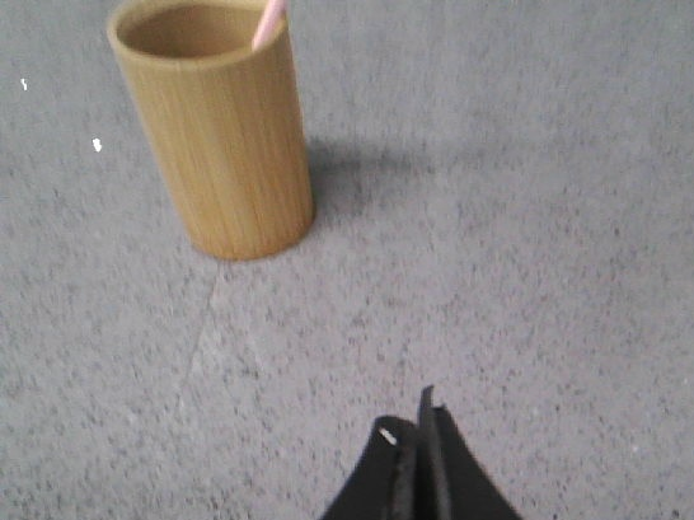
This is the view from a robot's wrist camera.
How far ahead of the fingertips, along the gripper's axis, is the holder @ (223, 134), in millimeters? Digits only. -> 206
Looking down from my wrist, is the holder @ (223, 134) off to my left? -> yes
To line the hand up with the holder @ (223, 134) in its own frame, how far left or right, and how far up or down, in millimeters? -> 90 left / 36 up
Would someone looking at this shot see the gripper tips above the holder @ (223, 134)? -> no
